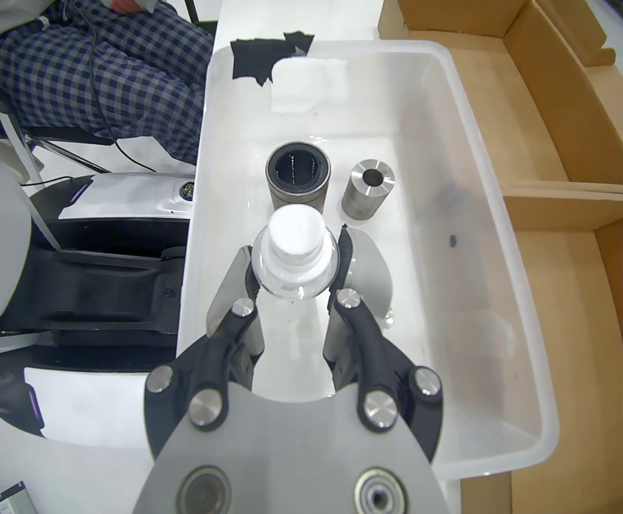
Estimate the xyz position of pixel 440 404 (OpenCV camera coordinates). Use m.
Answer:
(0.039, 0.044, 0.063)

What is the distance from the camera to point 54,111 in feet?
1.29

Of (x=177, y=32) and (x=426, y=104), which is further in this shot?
(x=177, y=32)

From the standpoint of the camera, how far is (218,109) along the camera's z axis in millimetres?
180

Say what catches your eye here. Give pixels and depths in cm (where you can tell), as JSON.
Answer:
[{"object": "metal cylinder", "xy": [368, 190], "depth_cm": 19.7}, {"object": "clear plastic bin", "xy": [486, 160]}, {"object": "black sleeve", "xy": [298, 175], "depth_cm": 21.2}, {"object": "white plug", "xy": [297, 239], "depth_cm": 8.6}]

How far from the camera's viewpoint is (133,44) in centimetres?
42.4

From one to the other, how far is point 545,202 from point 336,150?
0.670 feet

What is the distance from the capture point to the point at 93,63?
366 millimetres

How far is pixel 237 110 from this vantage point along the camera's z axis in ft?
0.76

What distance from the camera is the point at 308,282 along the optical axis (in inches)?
3.92

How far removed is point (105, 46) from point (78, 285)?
0.48m

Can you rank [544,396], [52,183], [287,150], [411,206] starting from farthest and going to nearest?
[52,183] → [411,206] → [287,150] → [544,396]

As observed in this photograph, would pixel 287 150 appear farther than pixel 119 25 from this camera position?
No

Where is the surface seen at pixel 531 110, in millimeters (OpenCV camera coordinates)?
(311, -187, 281)

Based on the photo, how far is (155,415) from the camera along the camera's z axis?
61mm

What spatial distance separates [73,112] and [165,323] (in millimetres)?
456

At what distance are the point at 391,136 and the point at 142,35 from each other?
52.6 centimetres

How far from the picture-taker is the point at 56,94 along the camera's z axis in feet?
1.22
